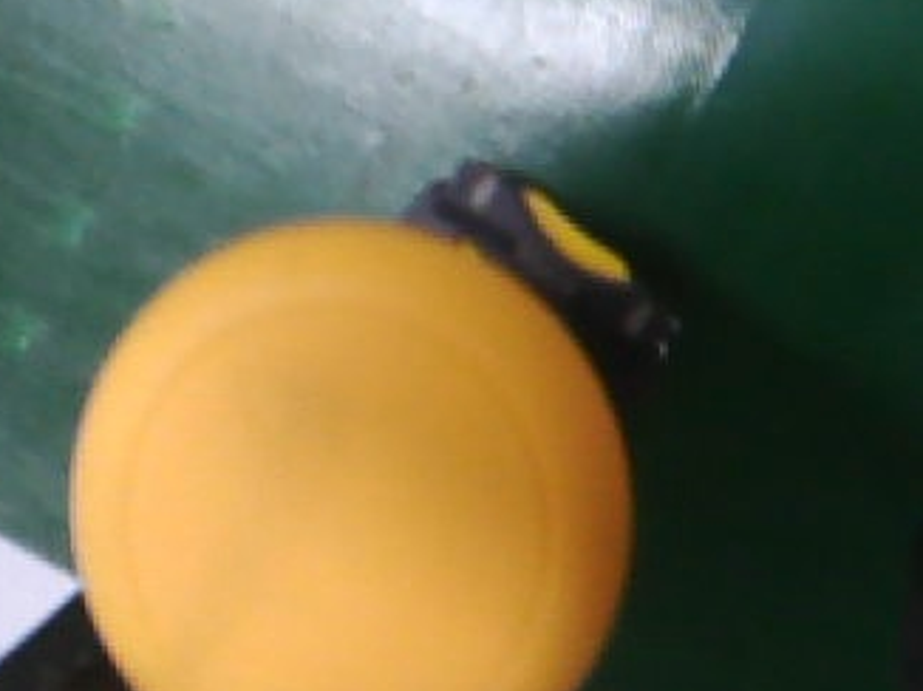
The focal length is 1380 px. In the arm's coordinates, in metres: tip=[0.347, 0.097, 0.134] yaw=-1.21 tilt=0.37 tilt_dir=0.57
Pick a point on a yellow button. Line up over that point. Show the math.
Yellow button: at (355, 525)
Spot straight below the gripper: (564, 643)
Gap right in the image ~ -0.008 m
Gap up in the image ~ 0.018 m
Image right, in the arm's axes = (cos(yaw), sin(yaw)) = (cos(-1.21), sin(-1.21)) = (0.353, -0.936)
Image up, in the arm's axes = (-sin(yaw), cos(yaw)) = (0.936, 0.353)
Move = gap right * image right + gap up * image up = -0.008 * (0.353, -0.936) + 0.018 * (0.936, 0.353) = (0.014, 0.014) m
Target = tip + move = (0.347, 0.097) + (0.014, 0.014) = (0.361, 0.111) m
Length of the move = sqrt(0.014**2 + 0.014**2) = 0.01980 m
Already lined up (within 0.02 m)? 0.01980 < 0.02, so yes
